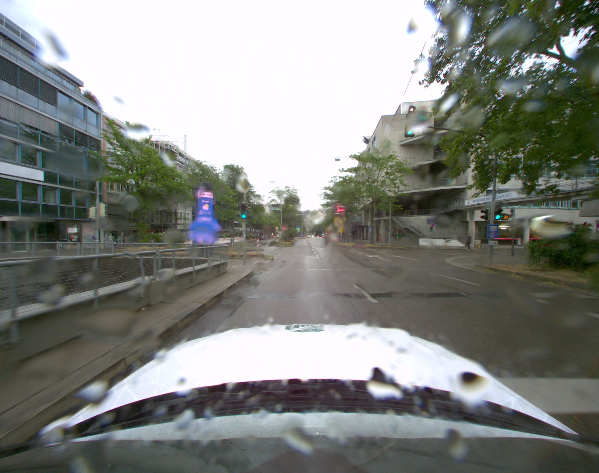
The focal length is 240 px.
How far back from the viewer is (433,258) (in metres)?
17.1

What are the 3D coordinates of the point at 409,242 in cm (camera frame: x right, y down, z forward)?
(1893, 100, 4052)

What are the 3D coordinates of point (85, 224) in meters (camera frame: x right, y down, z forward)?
(-23.48, -1.25, 26.21)

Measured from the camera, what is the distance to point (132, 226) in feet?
109

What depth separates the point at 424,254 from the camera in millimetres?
20371

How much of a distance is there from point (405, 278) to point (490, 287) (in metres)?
2.49

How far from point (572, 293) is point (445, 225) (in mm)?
33828

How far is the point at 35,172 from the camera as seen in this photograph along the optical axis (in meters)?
20.7

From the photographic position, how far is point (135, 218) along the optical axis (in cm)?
3379

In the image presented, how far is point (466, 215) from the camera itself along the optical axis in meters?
34.4

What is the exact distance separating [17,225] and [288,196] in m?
36.3

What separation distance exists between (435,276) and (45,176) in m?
32.0

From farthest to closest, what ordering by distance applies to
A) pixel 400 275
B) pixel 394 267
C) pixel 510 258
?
pixel 510 258 > pixel 394 267 > pixel 400 275

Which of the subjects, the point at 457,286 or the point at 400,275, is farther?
the point at 400,275

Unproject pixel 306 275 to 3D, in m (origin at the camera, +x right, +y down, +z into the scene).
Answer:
(0.27, 1.53, 9.37)

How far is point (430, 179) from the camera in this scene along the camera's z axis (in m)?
40.0

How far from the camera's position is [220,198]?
5050cm

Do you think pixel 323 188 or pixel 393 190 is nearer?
pixel 393 190

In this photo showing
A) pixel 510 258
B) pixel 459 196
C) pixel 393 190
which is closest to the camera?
pixel 510 258

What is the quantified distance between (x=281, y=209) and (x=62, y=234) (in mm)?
28992

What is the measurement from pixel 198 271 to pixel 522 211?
41501 millimetres

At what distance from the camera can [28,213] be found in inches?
804

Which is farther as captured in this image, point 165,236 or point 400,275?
point 165,236
